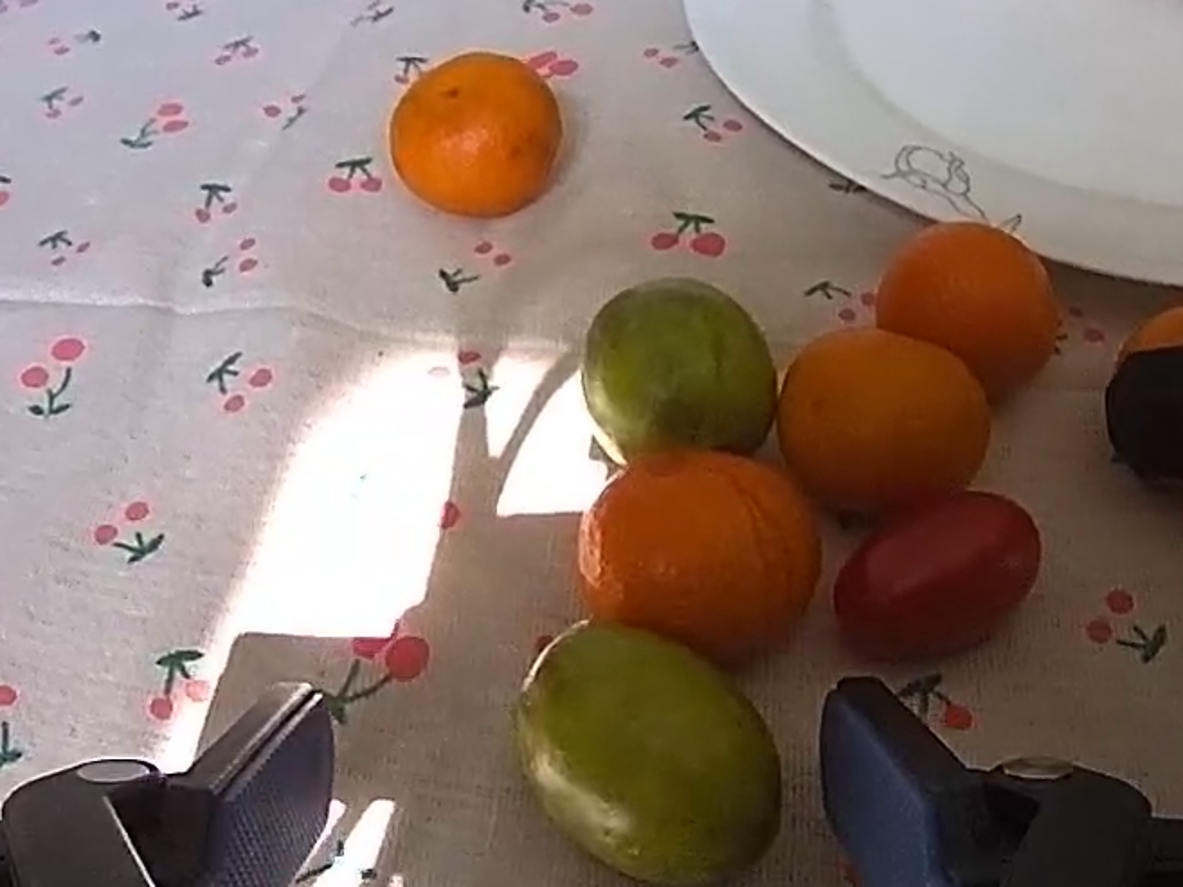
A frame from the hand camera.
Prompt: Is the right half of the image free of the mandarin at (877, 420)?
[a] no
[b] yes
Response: a

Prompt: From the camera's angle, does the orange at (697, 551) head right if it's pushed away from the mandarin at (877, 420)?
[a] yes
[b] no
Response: b

